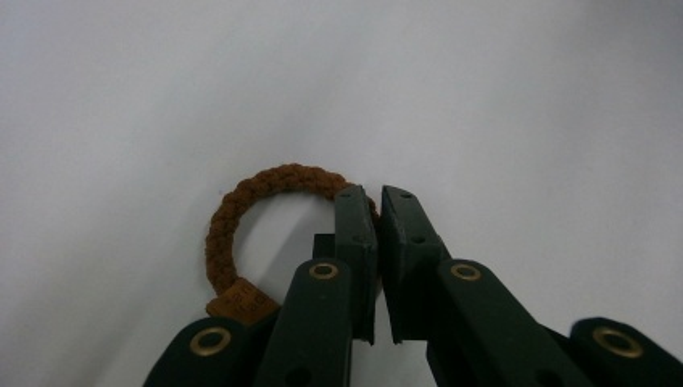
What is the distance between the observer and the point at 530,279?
115mm

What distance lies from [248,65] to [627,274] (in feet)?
0.521

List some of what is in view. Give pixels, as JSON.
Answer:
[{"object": "brown braided ring", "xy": [242, 210]}]

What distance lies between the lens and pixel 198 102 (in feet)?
0.453

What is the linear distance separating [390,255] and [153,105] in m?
0.113

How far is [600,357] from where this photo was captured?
5.2cm

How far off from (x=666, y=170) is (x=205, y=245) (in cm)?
16.8

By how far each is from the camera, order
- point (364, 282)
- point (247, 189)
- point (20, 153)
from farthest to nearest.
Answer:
point (20, 153)
point (247, 189)
point (364, 282)

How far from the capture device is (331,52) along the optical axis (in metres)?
0.147

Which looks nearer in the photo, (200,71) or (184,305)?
(184,305)

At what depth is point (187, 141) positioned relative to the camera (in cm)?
13.2

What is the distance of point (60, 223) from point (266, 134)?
7.8 cm

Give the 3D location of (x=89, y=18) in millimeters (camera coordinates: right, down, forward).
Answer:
(-111, -77, 153)

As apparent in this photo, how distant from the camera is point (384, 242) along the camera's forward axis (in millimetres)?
93

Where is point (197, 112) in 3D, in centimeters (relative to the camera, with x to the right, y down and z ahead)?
(-5.7, -3.2, 13.7)

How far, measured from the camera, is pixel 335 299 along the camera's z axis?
6.3 cm

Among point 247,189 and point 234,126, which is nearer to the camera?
point 247,189

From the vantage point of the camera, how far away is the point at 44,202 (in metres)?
0.123
